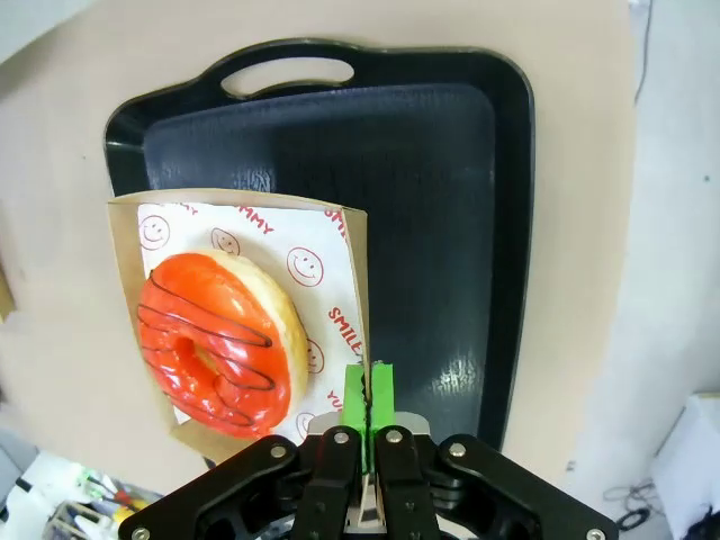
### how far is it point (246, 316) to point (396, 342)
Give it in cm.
About 17.7 cm

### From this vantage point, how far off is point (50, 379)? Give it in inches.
About 17.0 in

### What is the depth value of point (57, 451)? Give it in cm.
About 52.7 cm

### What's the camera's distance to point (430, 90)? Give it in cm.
About 22.7 cm

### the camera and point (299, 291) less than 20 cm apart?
Yes

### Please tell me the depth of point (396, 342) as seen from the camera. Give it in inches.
About 11.9 in

